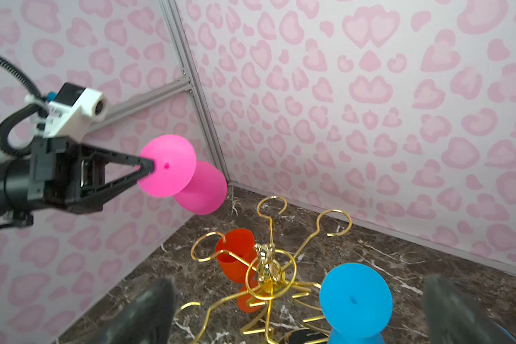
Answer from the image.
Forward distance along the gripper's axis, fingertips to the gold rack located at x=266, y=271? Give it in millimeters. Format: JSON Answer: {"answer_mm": 167}
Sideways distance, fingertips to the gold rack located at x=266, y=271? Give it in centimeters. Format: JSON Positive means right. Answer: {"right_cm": -4}
